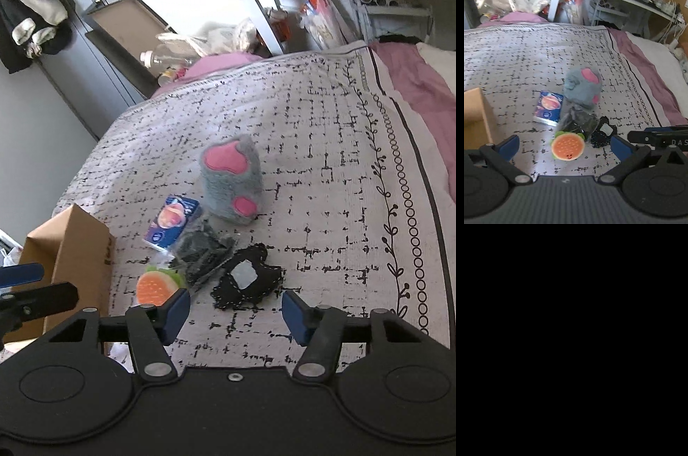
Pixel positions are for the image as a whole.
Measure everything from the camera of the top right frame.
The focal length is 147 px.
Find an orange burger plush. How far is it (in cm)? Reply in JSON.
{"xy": [567, 149], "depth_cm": 23.9}
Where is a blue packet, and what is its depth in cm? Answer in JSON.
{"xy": [549, 106], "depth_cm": 30.2}
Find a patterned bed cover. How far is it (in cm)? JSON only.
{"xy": [508, 58], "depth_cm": 43.3}
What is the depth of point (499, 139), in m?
0.231
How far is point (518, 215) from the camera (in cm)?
3.7
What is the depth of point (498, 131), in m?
0.255
